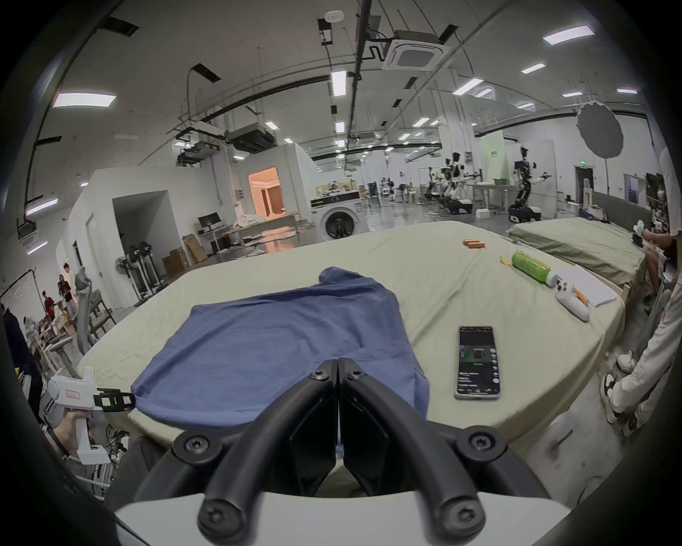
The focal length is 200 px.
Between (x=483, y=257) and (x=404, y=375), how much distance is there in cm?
57.6

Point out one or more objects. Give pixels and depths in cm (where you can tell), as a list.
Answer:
- phone (477, 362): 25.4 cm
- white controller (571, 301)
- green bottle (531, 267)

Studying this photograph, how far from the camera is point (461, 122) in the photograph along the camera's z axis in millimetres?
4968

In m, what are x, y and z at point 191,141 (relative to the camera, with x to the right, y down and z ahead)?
(-4.623, -4.068, 4.201)

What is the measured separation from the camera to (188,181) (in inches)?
187.02

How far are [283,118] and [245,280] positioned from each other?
9.672m

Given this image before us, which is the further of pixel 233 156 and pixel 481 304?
pixel 233 156

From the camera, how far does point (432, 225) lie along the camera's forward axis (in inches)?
45.80

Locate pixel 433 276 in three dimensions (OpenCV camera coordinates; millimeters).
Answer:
(272, 10, 554)

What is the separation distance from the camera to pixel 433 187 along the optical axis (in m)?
7.517

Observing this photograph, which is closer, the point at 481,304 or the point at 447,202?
the point at 481,304

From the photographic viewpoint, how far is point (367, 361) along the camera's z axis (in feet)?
1.016

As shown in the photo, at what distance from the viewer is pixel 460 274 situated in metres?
0.530

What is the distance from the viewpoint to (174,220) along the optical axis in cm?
427.7

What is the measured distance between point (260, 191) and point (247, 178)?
2.419ft

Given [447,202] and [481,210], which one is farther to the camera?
[447,202]

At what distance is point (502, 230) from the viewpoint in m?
2.708

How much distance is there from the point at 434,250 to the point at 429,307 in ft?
1.318
